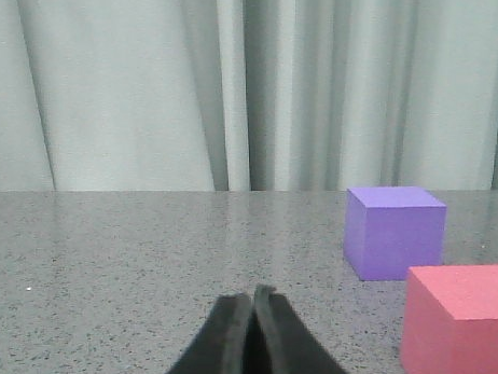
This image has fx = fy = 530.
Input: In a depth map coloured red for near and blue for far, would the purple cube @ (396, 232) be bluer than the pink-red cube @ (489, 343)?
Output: Yes
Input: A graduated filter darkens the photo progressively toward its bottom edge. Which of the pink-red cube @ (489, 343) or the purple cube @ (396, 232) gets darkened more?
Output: The pink-red cube
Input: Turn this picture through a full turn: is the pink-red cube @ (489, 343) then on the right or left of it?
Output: Right
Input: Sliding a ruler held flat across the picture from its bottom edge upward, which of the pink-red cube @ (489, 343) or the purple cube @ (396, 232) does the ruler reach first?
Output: The pink-red cube
